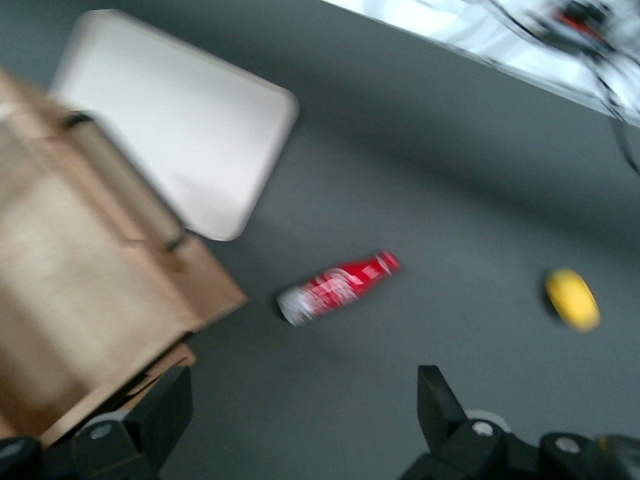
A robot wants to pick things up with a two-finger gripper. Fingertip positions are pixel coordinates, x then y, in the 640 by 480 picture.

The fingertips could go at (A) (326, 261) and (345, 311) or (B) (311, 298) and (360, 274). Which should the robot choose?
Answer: A

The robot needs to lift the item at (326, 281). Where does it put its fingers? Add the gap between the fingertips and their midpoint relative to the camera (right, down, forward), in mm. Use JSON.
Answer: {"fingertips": [[327, 264], [349, 307]], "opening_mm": 77, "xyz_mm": [22, 71, 610]}

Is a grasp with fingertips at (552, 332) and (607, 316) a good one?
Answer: No

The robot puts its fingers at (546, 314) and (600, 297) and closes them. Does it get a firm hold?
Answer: Yes

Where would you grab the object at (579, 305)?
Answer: [[548, 306], [593, 291]]

